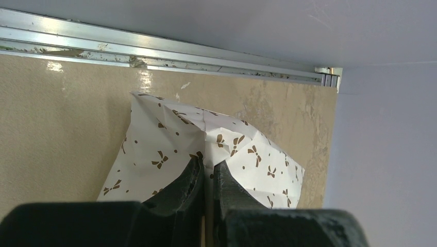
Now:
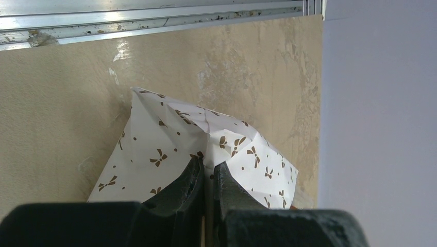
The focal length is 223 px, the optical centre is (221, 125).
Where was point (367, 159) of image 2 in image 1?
[370, 226]
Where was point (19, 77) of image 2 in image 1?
[119, 85]
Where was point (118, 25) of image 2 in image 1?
[185, 64]
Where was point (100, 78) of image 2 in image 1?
[168, 99]
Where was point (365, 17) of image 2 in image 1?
[373, 96]
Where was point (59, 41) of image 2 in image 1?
[147, 66]
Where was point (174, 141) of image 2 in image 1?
moved
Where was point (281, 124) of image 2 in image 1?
hidden
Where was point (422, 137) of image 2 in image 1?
[423, 211]
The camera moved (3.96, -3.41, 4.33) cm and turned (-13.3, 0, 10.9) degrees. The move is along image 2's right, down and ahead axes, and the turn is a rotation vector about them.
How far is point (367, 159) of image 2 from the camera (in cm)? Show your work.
Same point in image 1: (370, 226)
Lens distortion: small
With the camera's turn undone = (370, 226) rotated by (13.3, 0, -10.9) degrees = (372, 142)
Disparity in y = 142 - 159 = -17 px
Pixels from centre = 142 - 125 = 17 px
Depth = (focal length * move down - pixels from centre * move ahead) / disparity = (223 * (-3.41) - 17 * 4.33) / (-17) = (-760.43 - 73.61) / (-17) = -834.04 / (-17) = 49.1 cm
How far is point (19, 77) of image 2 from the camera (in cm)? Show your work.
Same point in image 1: (119, 85)
Lens distortion: small
With the camera's turn undone = (119, 85) rotated by (13.3, 0, -10.9) degrees = (102, 51)
Disparity in x = 102 - 19 = 83 px
Pixels from centre = 102 - 221 = -119 px
Depth = (focal length * move right - pixels from centre * move ahead) / disparity = (223 * 3.96 - (-119) * 4.33) / 83 = (883.08 - (-515.27)) / 83 = 1398.35 / 83 = 16.8 cm
